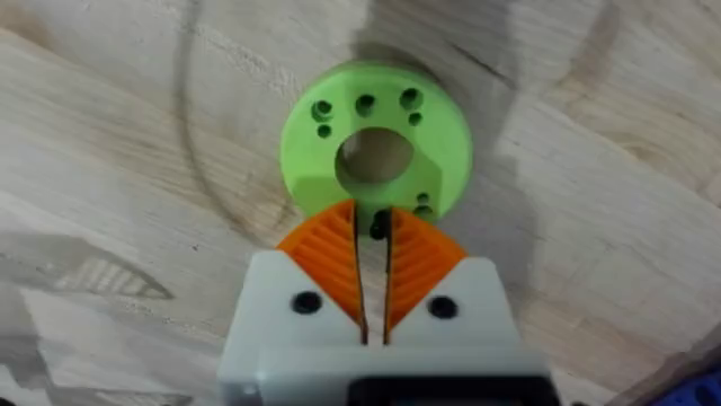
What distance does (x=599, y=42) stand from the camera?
0.587 feet

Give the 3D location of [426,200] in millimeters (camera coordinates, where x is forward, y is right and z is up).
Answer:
(198, 29, -2)

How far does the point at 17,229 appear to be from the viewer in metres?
0.235

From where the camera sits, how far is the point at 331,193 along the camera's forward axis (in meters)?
0.201

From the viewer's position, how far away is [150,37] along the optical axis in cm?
18.2

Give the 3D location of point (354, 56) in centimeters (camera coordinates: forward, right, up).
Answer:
(18.4, -0.5, 6.2)

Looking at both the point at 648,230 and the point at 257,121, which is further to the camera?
the point at 648,230

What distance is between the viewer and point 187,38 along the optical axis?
0.598 ft

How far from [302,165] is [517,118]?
0.341 ft

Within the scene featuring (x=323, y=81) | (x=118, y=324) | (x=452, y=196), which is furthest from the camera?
(x=118, y=324)

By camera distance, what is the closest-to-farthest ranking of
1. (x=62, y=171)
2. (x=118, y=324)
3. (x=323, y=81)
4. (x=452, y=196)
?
(x=323, y=81)
(x=452, y=196)
(x=62, y=171)
(x=118, y=324)

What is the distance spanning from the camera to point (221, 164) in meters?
0.212

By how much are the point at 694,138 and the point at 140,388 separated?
0.381 metres

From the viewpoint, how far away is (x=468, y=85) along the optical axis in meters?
0.189

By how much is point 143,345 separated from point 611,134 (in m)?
0.311

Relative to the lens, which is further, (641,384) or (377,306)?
(641,384)

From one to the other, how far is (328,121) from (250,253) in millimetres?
103

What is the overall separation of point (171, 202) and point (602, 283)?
25.0cm

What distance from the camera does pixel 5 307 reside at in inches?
10.45

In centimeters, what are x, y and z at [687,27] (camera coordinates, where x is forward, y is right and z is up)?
(17.5, 13.7, 7.2)

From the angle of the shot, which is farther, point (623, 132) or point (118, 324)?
point (118, 324)

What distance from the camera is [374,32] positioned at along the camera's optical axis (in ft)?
0.587

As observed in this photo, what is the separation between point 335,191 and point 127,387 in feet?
0.782
